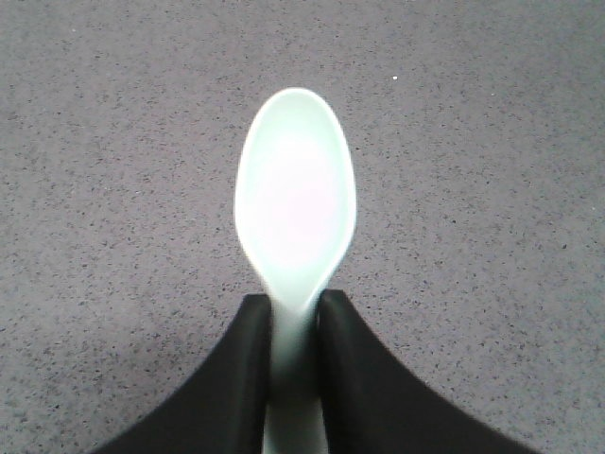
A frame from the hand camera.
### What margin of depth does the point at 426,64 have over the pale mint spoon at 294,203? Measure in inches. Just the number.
16

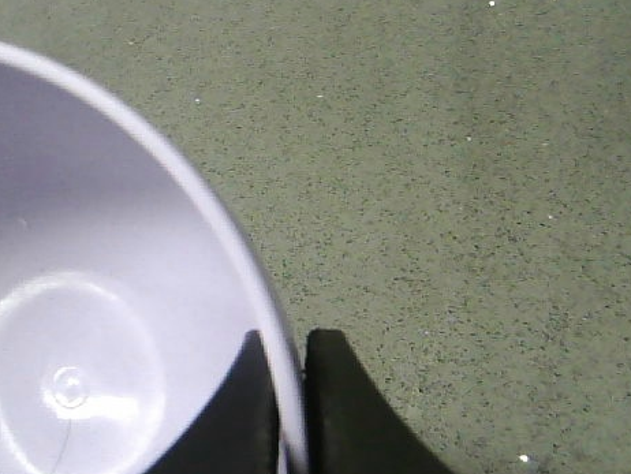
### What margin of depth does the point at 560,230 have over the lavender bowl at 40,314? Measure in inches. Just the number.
13

